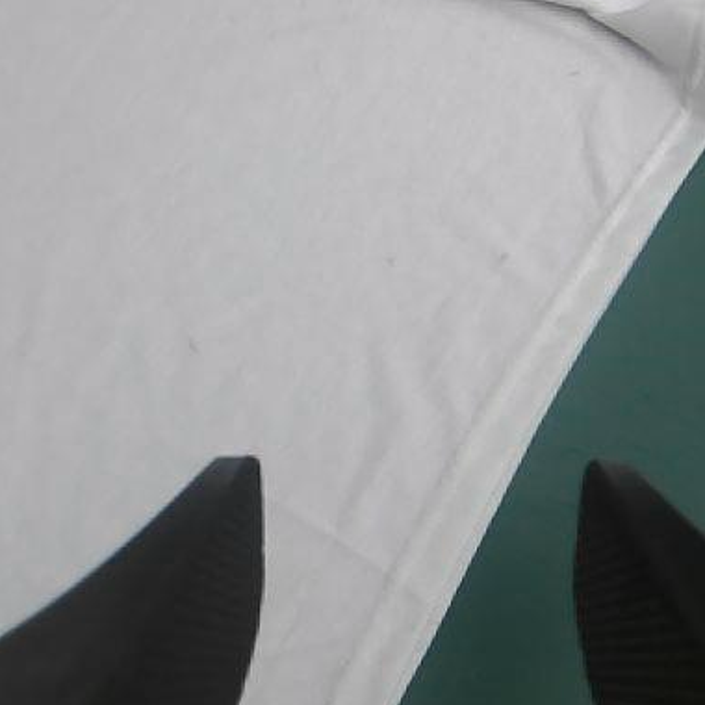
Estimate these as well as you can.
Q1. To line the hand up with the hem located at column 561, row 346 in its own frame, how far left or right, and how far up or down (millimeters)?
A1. 61 millimetres to the right, 87 millimetres down

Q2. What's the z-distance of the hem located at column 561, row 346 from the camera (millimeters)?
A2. 384 millimetres

